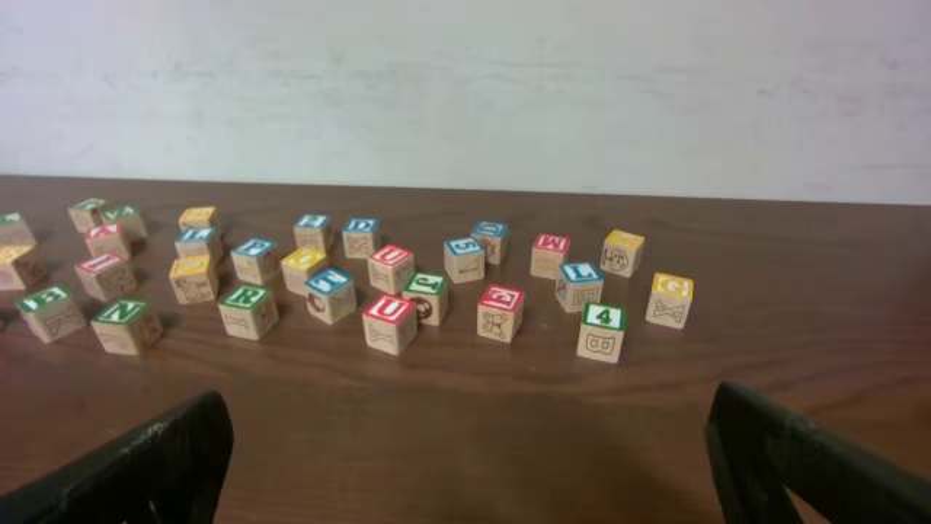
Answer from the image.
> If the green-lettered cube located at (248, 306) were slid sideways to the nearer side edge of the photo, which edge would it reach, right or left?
left
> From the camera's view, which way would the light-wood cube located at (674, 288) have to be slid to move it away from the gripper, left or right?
right
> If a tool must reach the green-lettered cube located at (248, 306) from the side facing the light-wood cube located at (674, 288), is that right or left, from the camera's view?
right
